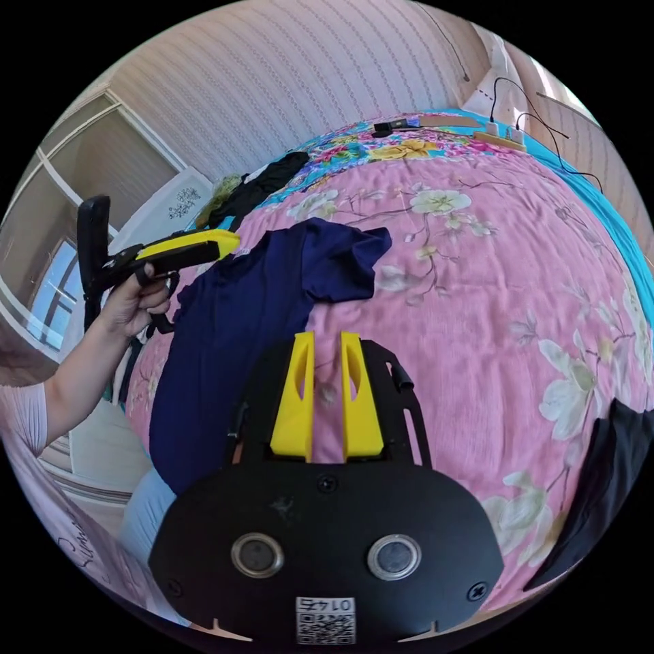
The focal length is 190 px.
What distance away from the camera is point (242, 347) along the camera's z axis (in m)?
0.289

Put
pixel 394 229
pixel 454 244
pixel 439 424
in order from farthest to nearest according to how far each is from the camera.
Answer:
pixel 394 229
pixel 454 244
pixel 439 424

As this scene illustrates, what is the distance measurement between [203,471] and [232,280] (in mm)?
395

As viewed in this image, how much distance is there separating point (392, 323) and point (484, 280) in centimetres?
12.2

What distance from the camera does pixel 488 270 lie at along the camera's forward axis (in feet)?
0.553

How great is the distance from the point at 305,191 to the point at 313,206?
0.684 ft

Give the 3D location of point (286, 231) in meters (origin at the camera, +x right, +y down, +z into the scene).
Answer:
(-0.089, -0.217, 0.365)

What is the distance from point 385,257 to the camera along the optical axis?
240 mm

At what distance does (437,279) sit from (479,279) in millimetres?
51

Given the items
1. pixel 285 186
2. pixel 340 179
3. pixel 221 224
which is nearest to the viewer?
pixel 340 179

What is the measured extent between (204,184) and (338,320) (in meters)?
2.167

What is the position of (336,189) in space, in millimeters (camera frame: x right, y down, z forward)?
(20, -335, 371)

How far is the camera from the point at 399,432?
2.42 inches

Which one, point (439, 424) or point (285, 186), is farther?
point (285, 186)

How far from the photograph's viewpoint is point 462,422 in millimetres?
127

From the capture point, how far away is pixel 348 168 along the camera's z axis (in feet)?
1.398

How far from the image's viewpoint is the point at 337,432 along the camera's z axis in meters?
0.166

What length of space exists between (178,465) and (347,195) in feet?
2.115

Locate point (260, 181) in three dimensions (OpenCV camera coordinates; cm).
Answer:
(-30.2, -67.7, 65.9)

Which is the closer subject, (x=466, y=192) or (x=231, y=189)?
(x=466, y=192)

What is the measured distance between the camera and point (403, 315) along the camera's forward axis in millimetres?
196

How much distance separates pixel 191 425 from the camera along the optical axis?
27.0cm

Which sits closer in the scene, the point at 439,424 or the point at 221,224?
the point at 439,424
